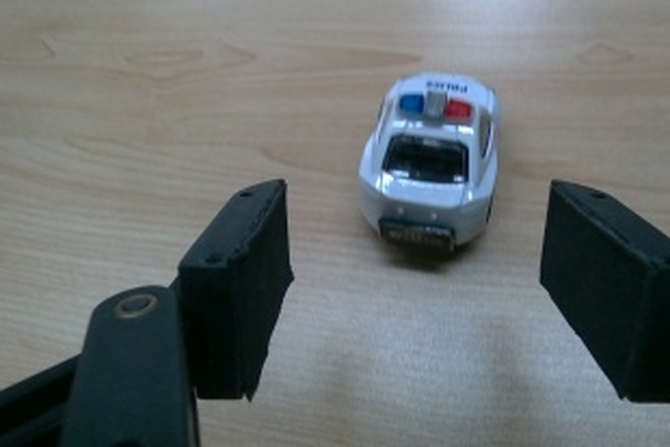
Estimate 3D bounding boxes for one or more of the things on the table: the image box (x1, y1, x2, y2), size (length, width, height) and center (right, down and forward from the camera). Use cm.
1. white toy police car: [359, 73, 499, 250], [6.3, 3.8, 3.9], [3.1, -2.4, 14.3] cm

